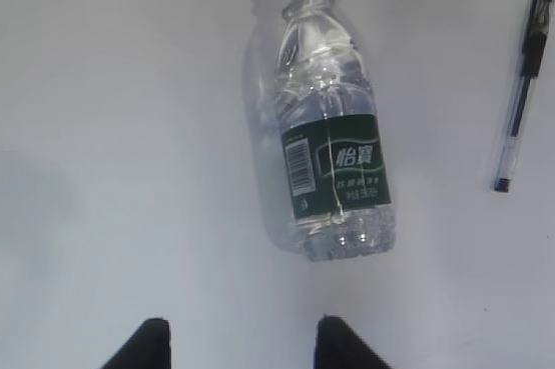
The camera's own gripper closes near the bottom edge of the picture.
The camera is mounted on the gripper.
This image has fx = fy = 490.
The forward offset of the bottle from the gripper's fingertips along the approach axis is 0.192m.
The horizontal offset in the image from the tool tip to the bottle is 0.049m to the right.
